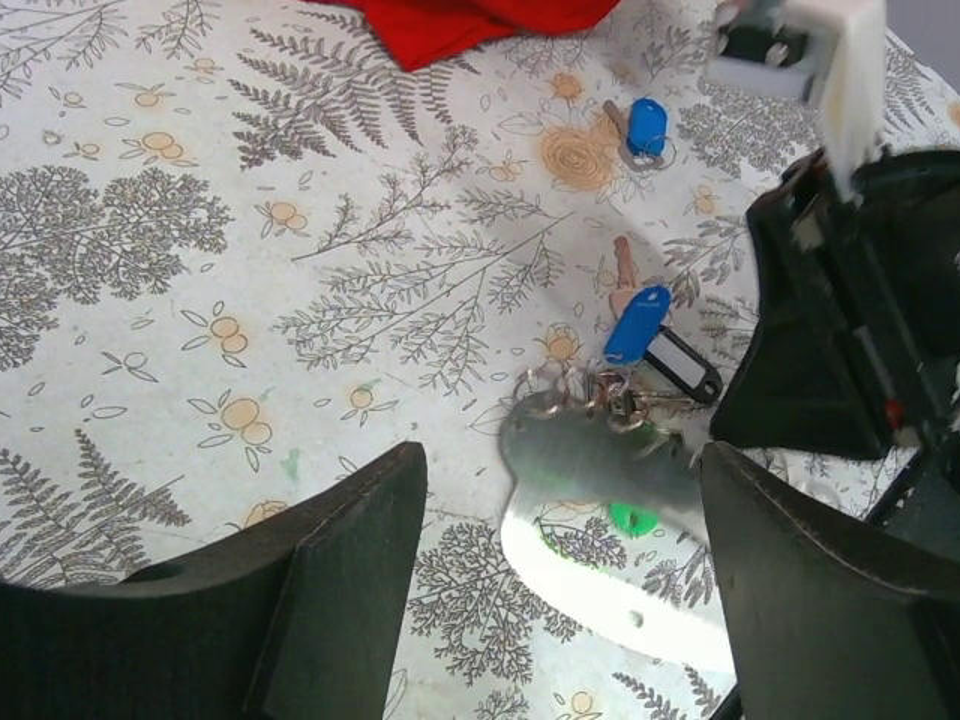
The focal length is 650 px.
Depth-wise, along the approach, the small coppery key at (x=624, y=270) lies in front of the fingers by 166 millimeters.
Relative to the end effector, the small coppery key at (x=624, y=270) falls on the right.
